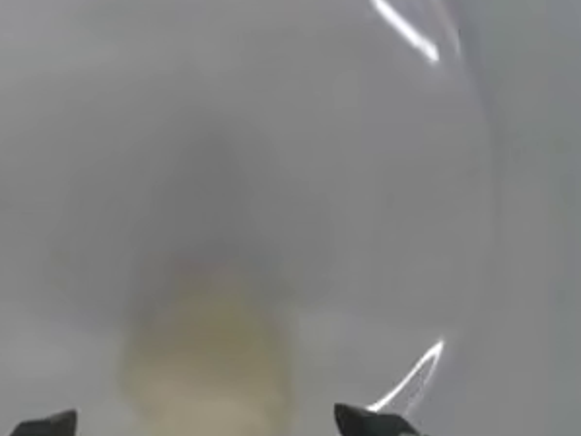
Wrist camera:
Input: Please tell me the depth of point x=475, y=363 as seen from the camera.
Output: 36.0 centimetres.
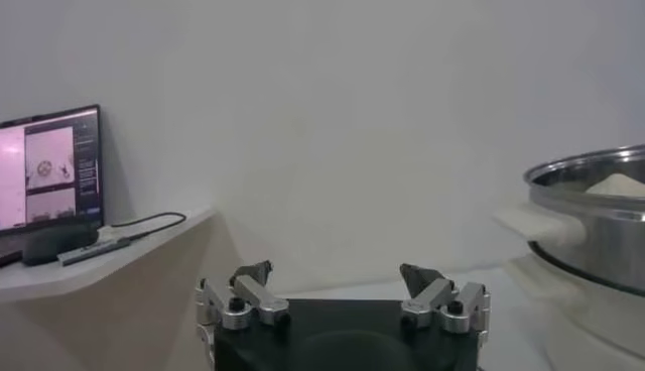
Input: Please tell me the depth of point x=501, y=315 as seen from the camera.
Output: 48.9 centimetres.
